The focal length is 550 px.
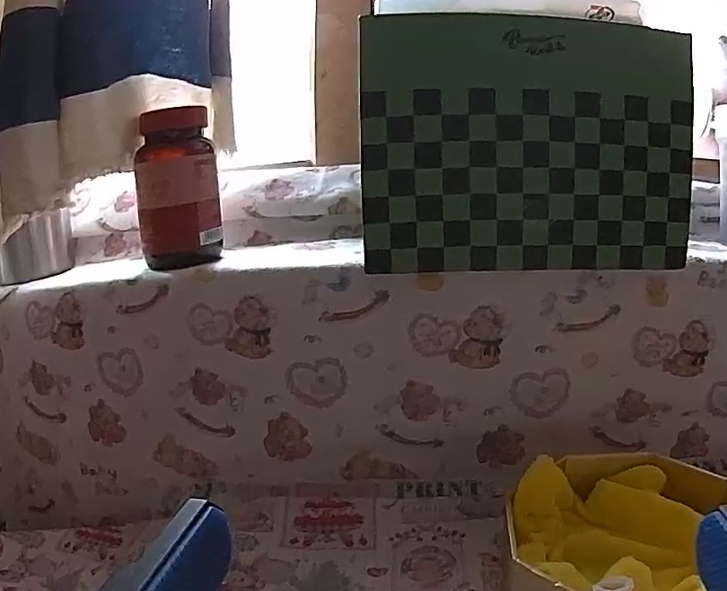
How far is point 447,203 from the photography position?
26.9 cm

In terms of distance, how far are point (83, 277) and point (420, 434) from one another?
25.0 cm

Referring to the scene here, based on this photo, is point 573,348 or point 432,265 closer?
point 432,265

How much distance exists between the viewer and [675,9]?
90.6 centimetres

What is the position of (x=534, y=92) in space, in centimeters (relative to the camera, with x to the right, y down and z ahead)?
(8.0, -10.2, 24.9)

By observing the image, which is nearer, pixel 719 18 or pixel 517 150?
pixel 517 150

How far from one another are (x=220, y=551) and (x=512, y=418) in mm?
250

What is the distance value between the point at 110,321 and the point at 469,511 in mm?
251

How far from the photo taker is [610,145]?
9.91 inches

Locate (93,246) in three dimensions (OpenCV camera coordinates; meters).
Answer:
(-0.227, -0.044, 0.423)

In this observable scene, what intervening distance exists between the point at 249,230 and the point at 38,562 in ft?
0.926

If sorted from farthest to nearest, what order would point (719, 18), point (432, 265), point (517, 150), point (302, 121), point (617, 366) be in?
1. point (719, 18)
2. point (302, 121)
3. point (617, 366)
4. point (432, 265)
5. point (517, 150)

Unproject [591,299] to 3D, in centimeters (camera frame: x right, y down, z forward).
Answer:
(12.9, 0.1, 29.5)

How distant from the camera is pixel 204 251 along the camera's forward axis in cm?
34.5

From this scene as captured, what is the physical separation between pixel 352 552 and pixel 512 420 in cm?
12.4

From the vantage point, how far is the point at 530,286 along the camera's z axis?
0.974 ft

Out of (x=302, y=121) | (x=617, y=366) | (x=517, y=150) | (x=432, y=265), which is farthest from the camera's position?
(x=302, y=121)

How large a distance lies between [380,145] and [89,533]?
1.016 ft

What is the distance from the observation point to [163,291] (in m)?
0.321

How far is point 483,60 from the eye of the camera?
24.8 cm

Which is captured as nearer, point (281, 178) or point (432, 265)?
point (432, 265)

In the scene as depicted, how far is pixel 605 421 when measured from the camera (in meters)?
0.313

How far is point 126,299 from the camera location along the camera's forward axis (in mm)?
325
